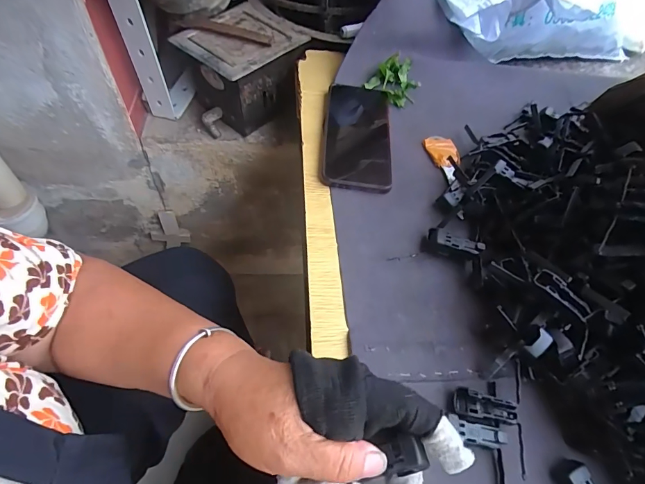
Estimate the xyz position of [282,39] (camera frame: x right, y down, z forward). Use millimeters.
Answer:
(-53, -273, 524)

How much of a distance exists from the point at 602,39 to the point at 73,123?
908 mm

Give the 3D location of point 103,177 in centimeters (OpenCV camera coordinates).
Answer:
(-34.2, -10.2, 61.1)

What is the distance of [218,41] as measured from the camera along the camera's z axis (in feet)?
1.684

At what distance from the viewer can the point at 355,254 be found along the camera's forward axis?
381 mm

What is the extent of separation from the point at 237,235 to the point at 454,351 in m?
0.531

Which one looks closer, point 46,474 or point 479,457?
point 46,474

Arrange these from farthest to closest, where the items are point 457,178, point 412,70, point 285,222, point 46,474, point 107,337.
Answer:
1. point 285,222
2. point 412,70
3. point 457,178
4. point 107,337
5. point 46,474

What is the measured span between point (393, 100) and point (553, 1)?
0.289 metres

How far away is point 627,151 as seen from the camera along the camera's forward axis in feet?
1.192

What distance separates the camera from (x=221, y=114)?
22.64 inches

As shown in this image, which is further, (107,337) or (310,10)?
(310,10)

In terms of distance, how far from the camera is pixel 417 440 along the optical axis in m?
0.224

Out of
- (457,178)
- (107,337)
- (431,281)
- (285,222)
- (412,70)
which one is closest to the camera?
(107,337)

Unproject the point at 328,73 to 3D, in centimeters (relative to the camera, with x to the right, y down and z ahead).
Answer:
(0.8, -22.3, 51.6)

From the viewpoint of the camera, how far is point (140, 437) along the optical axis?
38.2cm

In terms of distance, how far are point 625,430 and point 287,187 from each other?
0.521 m

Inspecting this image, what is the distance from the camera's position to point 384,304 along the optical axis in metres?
0.354

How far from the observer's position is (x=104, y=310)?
28.6 cm

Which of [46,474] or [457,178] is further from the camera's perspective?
[457,178]

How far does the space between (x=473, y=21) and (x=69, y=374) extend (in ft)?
2.114

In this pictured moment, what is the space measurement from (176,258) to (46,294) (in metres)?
0.156

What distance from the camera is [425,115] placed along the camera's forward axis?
0.513 meters
